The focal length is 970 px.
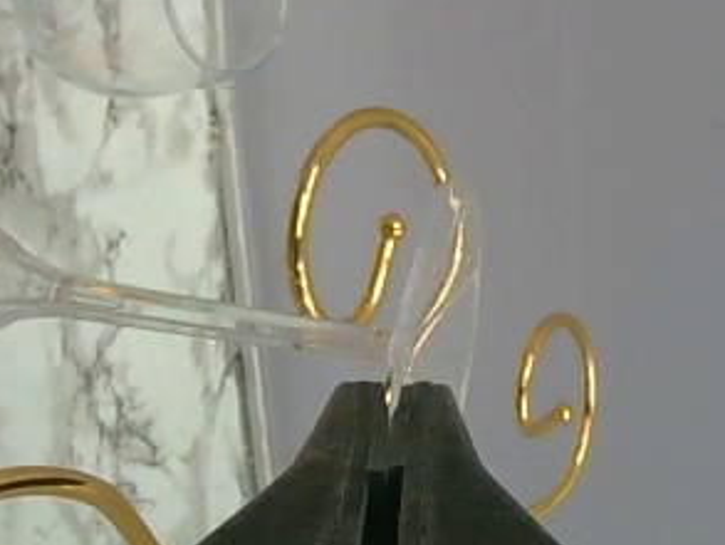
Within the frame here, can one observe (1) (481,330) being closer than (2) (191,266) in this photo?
Yes

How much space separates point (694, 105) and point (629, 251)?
85mm

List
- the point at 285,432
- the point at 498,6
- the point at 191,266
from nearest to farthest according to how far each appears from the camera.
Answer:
1. the point at 498,6
2. the point at 191,266
3. the point at 285,432

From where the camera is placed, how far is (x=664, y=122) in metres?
0.478

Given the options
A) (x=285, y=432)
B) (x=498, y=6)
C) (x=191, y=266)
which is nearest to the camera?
(x=498, y=6)

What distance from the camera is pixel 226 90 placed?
0.637 m

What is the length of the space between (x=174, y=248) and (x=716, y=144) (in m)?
0.328

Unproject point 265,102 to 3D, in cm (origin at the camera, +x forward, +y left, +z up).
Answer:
(63.4, 6.1, 10.9)

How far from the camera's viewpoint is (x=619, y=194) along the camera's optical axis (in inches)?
19.77

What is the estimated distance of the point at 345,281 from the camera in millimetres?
633

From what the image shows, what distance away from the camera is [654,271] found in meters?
0.501

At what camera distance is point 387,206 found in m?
0.598

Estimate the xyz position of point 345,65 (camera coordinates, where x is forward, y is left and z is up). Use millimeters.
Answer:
(588, 10, 124)

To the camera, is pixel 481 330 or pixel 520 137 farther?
pixel 481 330

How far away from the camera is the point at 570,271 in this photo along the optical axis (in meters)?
0.531

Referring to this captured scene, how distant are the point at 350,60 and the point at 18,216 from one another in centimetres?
20.7

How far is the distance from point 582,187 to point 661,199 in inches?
1.74

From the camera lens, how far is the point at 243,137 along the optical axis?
64.8cm

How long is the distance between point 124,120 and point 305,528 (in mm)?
512

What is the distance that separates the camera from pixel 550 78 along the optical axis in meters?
0.509

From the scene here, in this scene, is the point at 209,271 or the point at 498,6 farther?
the point at 209,271

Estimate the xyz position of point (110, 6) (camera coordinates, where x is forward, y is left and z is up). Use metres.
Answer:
(0.353, 0.089, 0.095)

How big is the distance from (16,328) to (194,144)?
0.162 m
